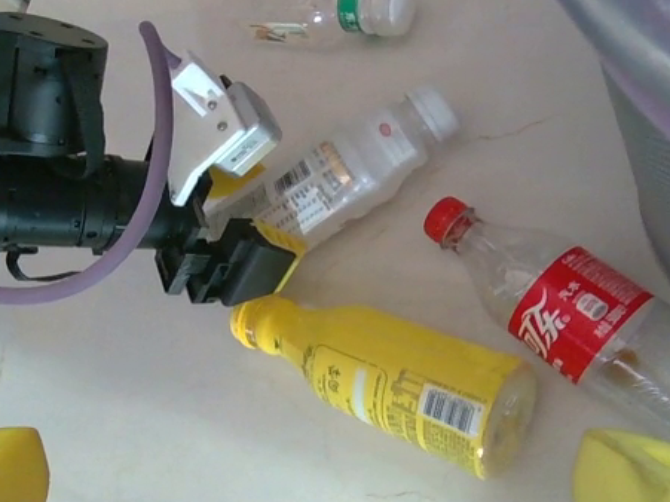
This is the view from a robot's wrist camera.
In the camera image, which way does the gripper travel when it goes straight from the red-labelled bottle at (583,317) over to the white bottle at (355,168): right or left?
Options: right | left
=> left
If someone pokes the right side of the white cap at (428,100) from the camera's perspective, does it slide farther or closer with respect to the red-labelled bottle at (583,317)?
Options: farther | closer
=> farther
